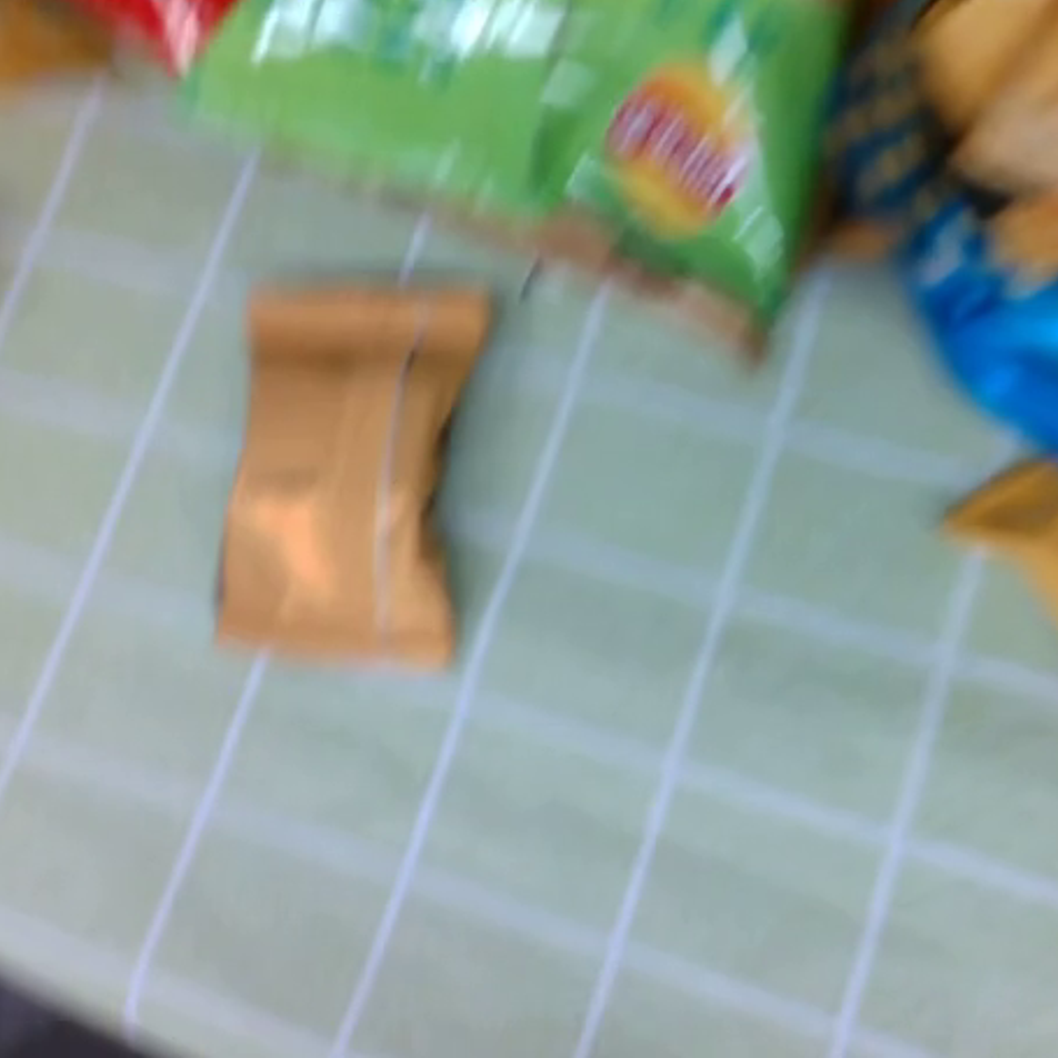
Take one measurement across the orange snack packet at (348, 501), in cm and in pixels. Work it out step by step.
Actual span ≈ 8.2 cm
Opposite edges: (331, 656), (372, 289)
Span in the image = √((372 - 331)² + (656 - 289)²) = 369 px
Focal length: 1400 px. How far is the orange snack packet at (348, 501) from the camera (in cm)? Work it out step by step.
Distance from the camera = focal length × actual span / span in the image = 1400 × 8.2 / 369 = 31.1 cm
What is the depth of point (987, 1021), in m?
0.273
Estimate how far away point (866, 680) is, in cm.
29.1
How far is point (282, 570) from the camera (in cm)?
30.2
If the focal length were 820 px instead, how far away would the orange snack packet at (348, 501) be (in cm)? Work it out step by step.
Distance from the camera = focal length × actual span / span in the image = 820 × 8.2 / 369 = 18.2 cm
